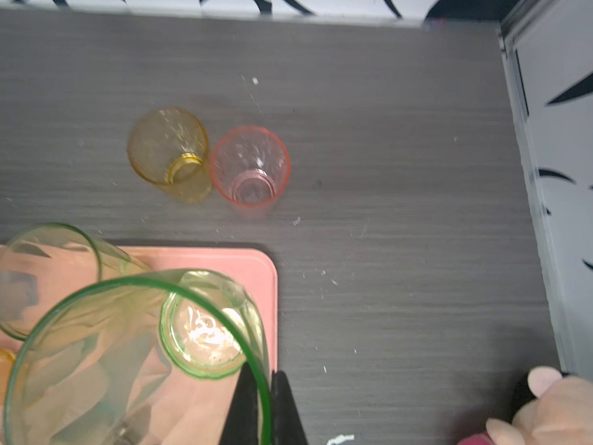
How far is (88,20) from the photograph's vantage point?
0.41m

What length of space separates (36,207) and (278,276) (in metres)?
0.33

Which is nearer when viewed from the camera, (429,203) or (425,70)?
(429,203)

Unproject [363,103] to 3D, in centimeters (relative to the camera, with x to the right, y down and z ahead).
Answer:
(9.8, -16.7, 42.4)

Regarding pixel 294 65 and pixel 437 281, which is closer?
pixel 437 281

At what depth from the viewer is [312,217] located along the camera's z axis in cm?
37.4

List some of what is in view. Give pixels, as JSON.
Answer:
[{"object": "green glass", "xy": [137, 362]}]

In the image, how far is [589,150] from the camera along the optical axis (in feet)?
1.34

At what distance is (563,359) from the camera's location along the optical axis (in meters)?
0.37

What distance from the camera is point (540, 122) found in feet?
1.56

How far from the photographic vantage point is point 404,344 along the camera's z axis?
34.9 centimetres

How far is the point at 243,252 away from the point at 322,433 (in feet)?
0.72

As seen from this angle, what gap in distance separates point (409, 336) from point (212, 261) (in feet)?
0.87

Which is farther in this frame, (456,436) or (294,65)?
(294,65)

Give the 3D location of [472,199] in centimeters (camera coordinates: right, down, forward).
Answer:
(24.5, -2.8, 40.5)

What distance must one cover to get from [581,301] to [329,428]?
382 millimetres

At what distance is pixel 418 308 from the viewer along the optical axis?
0.36 metres

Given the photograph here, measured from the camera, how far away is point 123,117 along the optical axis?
0.38 m
